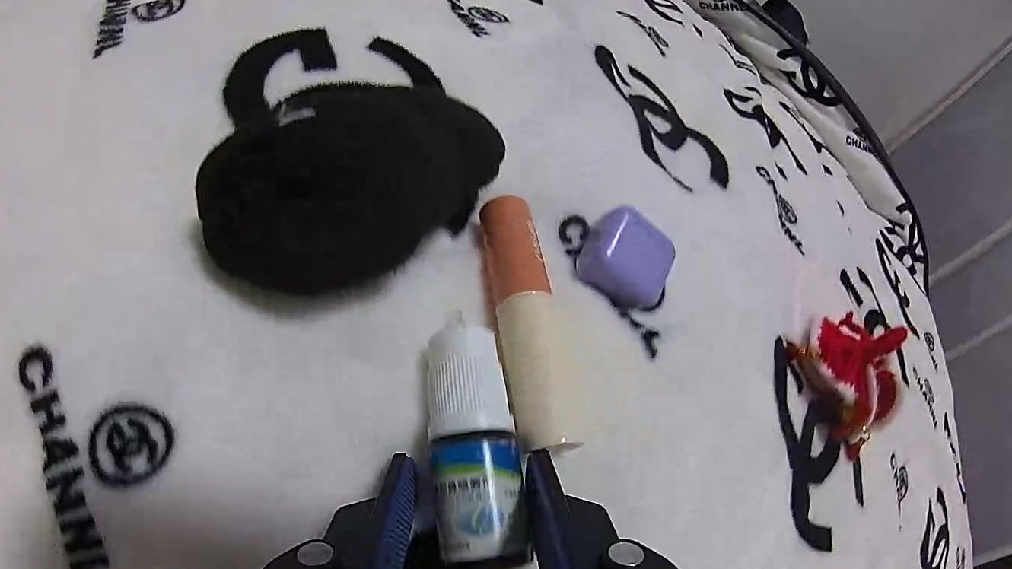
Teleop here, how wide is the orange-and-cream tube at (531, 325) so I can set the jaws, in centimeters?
1.9
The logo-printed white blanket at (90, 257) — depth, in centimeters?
9.6
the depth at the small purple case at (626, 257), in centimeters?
15.5
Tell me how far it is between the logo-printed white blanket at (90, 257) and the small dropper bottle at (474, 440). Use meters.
0.119
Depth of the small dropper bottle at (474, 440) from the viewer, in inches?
4.4
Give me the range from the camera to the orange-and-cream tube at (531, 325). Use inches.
5.1
